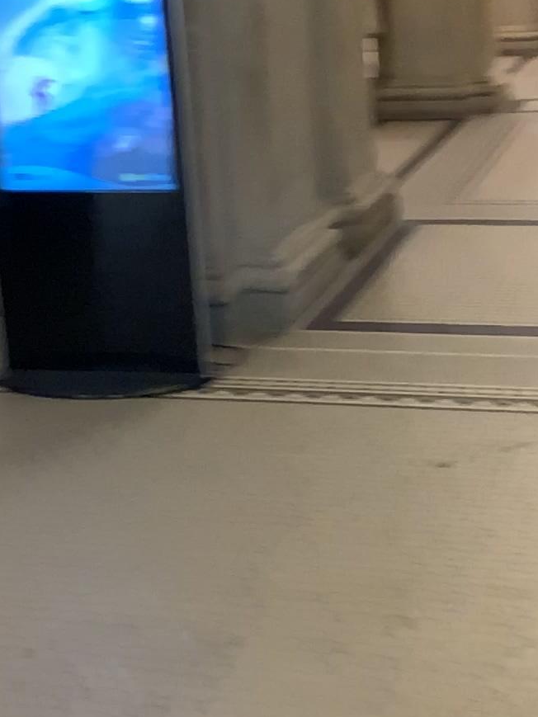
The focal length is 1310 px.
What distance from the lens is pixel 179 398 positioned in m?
4.37

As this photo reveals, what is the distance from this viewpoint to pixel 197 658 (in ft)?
9.47

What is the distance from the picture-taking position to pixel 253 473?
3.76m

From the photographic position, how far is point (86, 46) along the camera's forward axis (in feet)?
14.0

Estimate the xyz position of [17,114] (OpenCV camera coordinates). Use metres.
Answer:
(-0.84, -0.82, 4.43)

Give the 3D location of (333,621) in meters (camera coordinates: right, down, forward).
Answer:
(0.15, 0.58, 2.97)

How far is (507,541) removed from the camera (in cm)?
324

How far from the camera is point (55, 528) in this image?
354 cm

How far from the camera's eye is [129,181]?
171 inches

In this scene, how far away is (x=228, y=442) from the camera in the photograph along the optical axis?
399 centimetres

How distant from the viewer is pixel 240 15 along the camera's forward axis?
485cm
